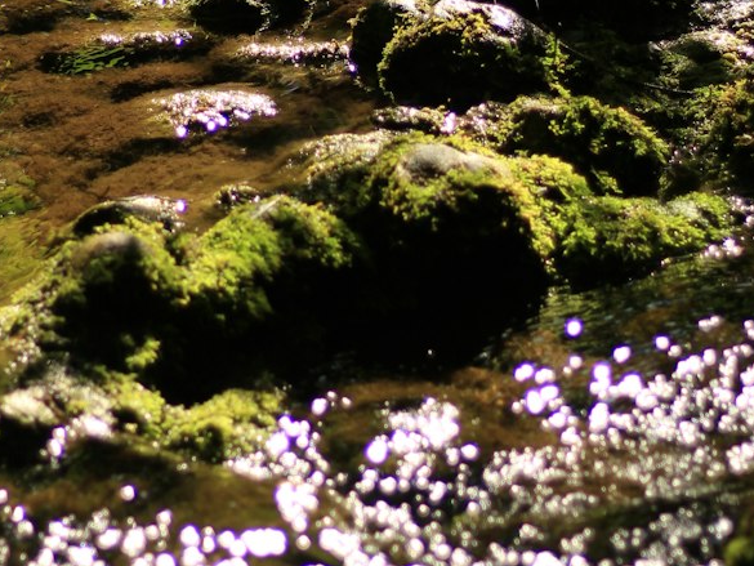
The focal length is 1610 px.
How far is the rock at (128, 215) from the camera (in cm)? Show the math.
Edges: (77, 218), (185, 212)
Real size: about 23.4 cm
Apparent size = sqrt((185 - 77)^2 + (218 - 212)^2) = 108 px
Distance = focal length * real size / apparent size = 1610 * 23.4 / 108 = 348.8 cm
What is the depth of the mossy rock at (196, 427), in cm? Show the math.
Edges: (110, 413), (276, 424)
Real size: about 31.9 cm
Apparent size = sqrt((276 - 110)^2 + (424 - 413)^2) = 166 px
Distance = focal length * real size / apparent size = 1610 * 31.9 / 166 = 309.4 cm
